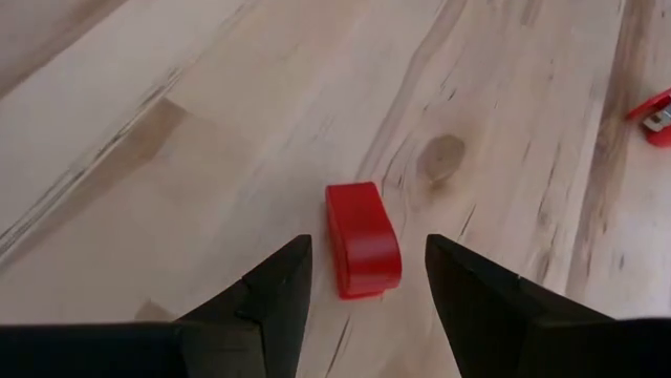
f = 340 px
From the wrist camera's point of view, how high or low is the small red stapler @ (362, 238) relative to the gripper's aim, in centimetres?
0.5 centimetres up
